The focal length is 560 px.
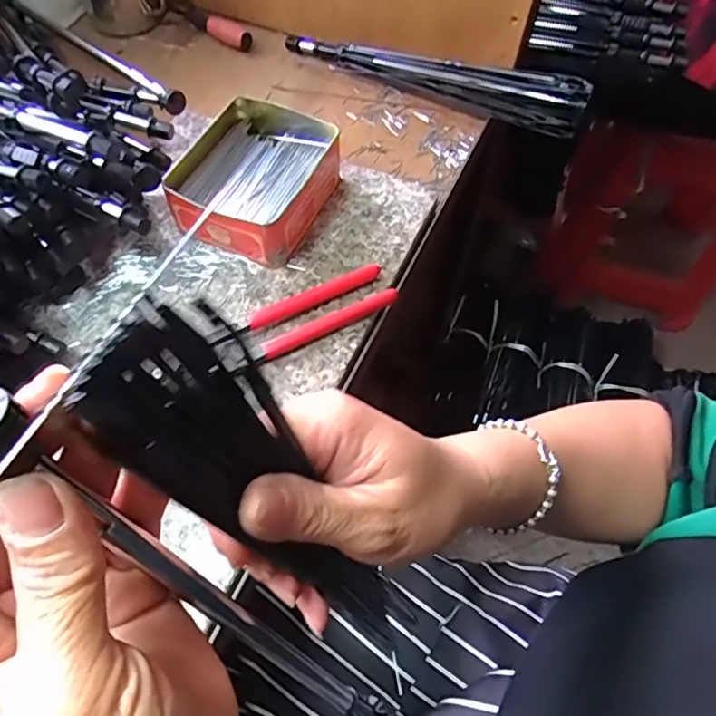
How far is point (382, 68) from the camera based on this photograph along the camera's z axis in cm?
56.6

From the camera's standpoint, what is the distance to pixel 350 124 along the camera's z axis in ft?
1.830

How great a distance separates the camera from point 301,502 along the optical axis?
176 mm

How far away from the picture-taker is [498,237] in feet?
4.822

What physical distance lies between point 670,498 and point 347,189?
331 mm

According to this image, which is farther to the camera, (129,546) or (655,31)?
(655,31)

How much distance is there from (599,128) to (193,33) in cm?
84.6

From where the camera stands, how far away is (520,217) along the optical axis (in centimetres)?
140.0

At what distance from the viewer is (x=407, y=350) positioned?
1040 mm

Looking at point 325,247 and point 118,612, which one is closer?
point 118,612

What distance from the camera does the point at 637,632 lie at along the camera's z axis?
263 mm

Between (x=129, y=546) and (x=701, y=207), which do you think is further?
(x=701, y=207)

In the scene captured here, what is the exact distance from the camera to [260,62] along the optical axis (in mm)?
600

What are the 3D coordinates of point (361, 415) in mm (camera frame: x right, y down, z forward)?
(1, 21, 201)

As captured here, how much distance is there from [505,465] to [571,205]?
1.269 meters

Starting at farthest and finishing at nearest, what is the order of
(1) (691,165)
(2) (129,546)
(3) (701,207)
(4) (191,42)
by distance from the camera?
1. (3) (701,207)
2. (1) (691,165)
3. (4) (191,42)
4. (2) (129,546)

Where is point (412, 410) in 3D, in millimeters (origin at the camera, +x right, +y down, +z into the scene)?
(102, 96, 1042)

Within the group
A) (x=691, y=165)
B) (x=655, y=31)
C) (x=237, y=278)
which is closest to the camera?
(x=237, y=278)

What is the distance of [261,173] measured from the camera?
0.452 metres

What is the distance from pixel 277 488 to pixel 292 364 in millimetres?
229

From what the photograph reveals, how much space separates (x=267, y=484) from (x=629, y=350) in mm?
1080

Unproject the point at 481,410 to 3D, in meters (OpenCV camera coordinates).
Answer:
(0.225, 0.095, 1.025)

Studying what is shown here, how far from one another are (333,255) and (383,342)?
23.66 inches
